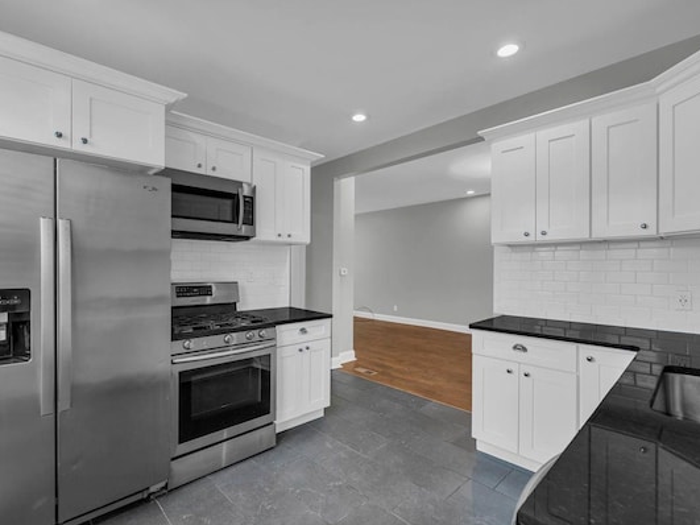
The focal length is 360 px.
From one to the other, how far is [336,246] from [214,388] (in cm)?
276

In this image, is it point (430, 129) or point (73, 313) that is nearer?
point (73, 313)

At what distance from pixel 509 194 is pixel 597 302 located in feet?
3.22

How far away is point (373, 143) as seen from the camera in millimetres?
4091

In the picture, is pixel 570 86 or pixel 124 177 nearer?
pixel 124 177

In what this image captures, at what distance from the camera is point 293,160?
3.35 m

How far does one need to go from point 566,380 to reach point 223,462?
2240 mm

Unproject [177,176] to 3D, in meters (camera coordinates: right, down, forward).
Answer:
(-1.21, -0.60, 2.42)

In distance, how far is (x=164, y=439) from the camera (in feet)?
6.62

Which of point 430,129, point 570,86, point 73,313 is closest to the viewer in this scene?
point 73,313

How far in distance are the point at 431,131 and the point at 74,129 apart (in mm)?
2937

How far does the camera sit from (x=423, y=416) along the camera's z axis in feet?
10.7

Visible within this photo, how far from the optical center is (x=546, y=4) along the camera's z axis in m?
2.00

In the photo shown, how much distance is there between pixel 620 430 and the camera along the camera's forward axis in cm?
87

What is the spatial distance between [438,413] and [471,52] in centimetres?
289

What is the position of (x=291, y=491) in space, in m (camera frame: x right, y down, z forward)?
(-0.36, 1.39, 2.13)

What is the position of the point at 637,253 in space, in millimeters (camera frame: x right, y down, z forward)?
(1902, -54, 2521)

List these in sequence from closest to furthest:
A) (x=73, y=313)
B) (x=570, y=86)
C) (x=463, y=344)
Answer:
(x=73, y=313) → (x=570, y=86) → (x=463, y=344)

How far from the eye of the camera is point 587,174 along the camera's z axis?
2.50m

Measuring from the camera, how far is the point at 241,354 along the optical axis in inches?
95.2

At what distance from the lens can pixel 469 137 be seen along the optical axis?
333 centimetres

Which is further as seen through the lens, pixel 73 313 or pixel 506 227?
pixel 506 227

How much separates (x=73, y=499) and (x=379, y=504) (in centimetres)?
161
